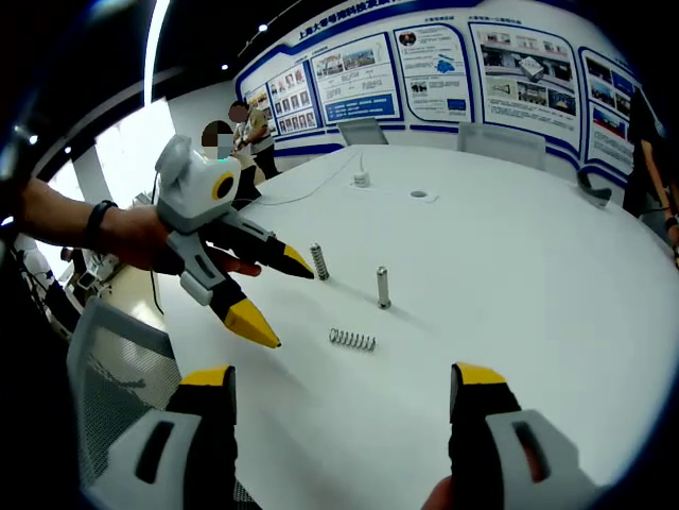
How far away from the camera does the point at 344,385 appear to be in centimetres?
19.8

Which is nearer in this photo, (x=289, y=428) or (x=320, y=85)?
(x=289, y=428)

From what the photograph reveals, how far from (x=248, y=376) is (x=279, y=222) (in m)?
0.378

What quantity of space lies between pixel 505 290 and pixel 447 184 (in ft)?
1.286

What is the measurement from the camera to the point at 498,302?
232 mm

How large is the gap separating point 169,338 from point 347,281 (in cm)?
32.0

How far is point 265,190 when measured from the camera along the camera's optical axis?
0.768 m

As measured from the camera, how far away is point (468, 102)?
1354mm

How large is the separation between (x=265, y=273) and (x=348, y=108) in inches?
104.50

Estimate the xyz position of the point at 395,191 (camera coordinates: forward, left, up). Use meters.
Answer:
(0.536, -0.130, 0.181)

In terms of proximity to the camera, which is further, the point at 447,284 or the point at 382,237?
the point at 382,237

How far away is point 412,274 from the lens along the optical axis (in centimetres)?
30.2

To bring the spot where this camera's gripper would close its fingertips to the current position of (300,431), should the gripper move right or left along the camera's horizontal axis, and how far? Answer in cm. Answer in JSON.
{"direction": "left", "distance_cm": 4.4}

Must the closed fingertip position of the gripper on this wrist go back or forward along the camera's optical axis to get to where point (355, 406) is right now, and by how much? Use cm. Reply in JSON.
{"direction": "forward", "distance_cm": 5.3}

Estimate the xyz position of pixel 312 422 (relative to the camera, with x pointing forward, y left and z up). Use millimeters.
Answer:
(170, 30, -150)

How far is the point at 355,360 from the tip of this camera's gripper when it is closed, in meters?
0.101

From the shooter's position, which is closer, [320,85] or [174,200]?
[174,200]

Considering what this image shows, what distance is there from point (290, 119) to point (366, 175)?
3242 mm

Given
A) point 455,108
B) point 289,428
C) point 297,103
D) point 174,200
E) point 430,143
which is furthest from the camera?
point 297,103

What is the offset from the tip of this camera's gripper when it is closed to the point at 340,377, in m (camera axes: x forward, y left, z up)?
(0.080, 0.008, -0.055)

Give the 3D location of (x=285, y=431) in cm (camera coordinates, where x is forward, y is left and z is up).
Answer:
(16.4, 5.5, -16.1)

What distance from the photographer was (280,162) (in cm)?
373.7

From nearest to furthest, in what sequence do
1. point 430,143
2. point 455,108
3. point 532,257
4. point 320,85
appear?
point 532,257
point 455,108
point 430,143
point 320,85

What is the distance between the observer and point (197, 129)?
3123mm

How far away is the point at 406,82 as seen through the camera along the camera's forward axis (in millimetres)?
1588

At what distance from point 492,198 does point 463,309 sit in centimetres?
37.1

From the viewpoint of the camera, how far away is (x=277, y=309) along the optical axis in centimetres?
29.5
